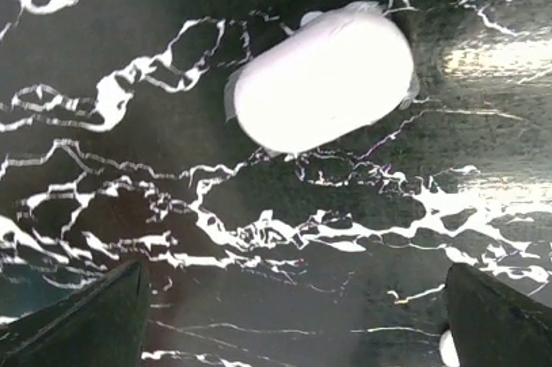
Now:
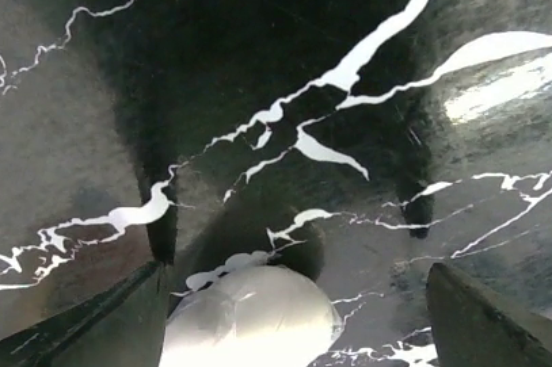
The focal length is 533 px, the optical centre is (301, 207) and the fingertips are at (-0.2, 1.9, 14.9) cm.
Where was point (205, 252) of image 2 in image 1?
out of view
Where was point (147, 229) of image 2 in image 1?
out of view
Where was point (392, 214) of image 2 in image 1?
[495, 8]
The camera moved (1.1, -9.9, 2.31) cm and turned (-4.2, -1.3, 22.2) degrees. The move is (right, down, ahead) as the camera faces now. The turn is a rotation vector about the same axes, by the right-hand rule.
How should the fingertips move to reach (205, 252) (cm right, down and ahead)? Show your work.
Match in image 1: out of view, so can't triangulate
Estimated depth ≈ 15.0 cm
Right of the camera = (x − centre x) × depth / focal length = (205 − 301) × 15.0 / 533 = -2.7 cm
Down from the camera = (y − centre y) × depth / focal length = (252 − 207) × 15.0 / 533 = 1.3 cm
Offset = (right, down, depth) − fingertips = (-2.7, 1.3, 15.0) − (-0.2, 1.9, 14.9) = (-2.5, -0.6, 0.1) cm
If I closed now, would that point be between the fingertips? maybe
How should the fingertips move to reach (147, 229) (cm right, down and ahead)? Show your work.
Match in image 1: out of view, so can't triangulate
Estimated depth ≈ 14.1 cm
Right of the camera = (x − centre x) × depth / focal length = (147 − 301) × 14.1 / 533 = -4.1 cm
Down from the camera = (y − centre y) × depth / focal length = (229 − 207) × 14.1 / 533 = 0.6 cm
Offset = (right, down, depth) − fingertips = (-4.1, 0.6, 14.1) − (-0.2, 1.9, 14.9) = (-3.9, -1.3, -0.8) cm
If I closed now, would that point be between the fingertips? maybe
